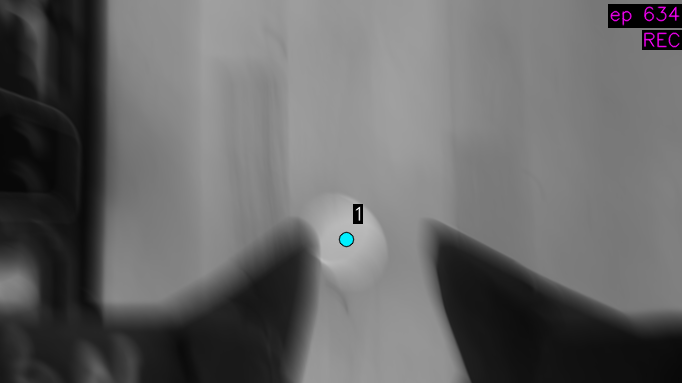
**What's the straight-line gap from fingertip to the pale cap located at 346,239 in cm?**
2.0

